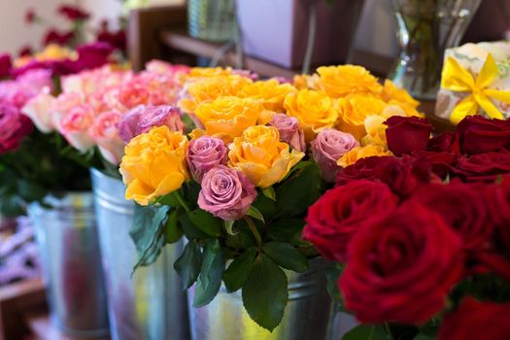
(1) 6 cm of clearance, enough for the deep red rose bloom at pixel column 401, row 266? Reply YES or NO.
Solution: NO
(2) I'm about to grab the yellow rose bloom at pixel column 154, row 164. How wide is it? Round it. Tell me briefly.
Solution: Approximately 7 cm.
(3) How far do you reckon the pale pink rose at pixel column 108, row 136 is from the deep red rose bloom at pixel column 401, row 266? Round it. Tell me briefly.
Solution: About 55 cm.
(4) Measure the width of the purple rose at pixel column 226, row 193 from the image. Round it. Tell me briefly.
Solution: roughly 5 cm
